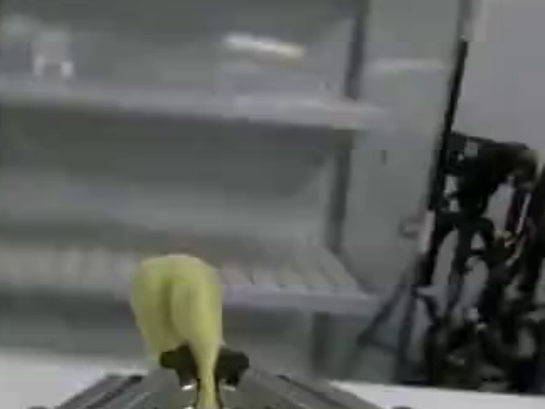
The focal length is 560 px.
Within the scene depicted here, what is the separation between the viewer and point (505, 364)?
132.9cm

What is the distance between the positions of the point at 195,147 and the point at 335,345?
23.47 inches

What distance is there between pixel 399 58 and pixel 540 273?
0.634m

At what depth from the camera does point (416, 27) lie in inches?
45.14

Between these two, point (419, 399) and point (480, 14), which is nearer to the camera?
point (419, 399)

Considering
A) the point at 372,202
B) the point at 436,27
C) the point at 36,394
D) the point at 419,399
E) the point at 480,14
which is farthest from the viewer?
the point at 480,14

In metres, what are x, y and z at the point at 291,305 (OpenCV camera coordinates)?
(0.032, 0.198, 1.107)

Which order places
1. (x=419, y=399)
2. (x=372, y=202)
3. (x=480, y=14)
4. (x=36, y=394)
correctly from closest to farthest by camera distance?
1. (x=36, y=394)
2. (x=419, y=399)
3. (x=372, y=202)
4. (x=480, y=14)

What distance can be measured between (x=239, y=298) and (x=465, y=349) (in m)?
0.526

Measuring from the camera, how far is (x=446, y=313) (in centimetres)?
133.6

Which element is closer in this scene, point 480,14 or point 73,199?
point 73,199

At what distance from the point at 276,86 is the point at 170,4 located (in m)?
0.338

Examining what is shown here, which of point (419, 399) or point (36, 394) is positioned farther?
point (419, 399)

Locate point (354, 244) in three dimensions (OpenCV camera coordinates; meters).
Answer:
(0.175, 0.092, 1.305)

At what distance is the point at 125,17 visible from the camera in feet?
4.426

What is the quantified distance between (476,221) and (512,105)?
2.108 ft

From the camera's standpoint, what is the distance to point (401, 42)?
1.211 m

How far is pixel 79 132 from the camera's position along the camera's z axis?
133.5 centimetres

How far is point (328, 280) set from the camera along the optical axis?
121.4 cm

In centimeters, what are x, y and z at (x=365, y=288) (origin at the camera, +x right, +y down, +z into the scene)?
(18.4, 17.4, 119.3)

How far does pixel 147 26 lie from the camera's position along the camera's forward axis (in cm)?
136.5

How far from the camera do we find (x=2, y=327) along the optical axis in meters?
1.323

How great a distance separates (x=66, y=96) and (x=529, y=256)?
1.067 metres
